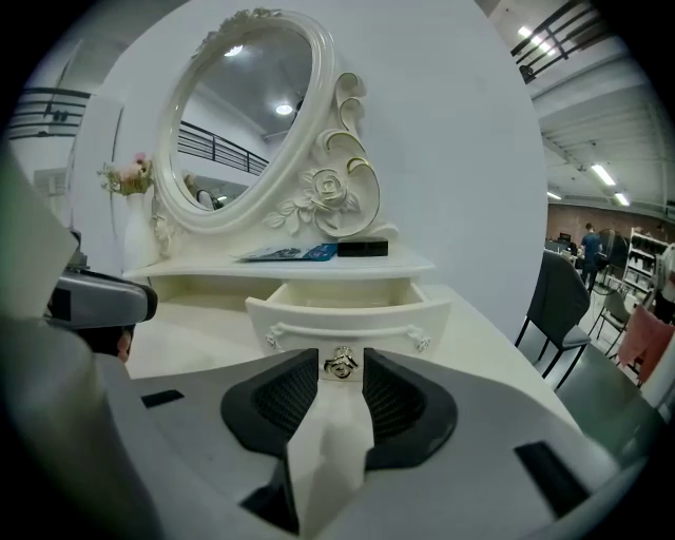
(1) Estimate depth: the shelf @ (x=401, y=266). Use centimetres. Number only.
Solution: 15.4
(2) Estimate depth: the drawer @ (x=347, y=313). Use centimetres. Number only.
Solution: 10.7
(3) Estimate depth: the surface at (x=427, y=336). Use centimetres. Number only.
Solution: 11.3
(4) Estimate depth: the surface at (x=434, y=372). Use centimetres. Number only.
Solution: 6.4
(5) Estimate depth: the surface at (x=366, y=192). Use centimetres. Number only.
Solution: 24.3
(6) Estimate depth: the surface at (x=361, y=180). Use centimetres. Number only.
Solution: 23.9
